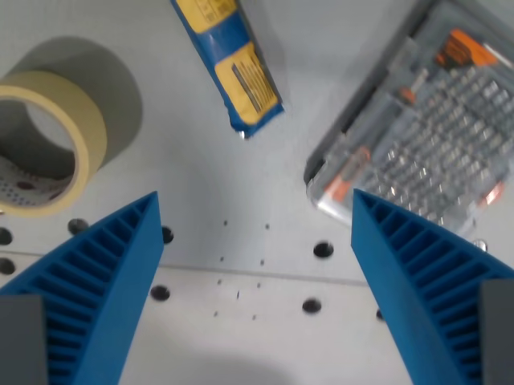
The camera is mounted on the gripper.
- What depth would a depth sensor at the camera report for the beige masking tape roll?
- Roughly 36.3 centimetres from the viewpoint.
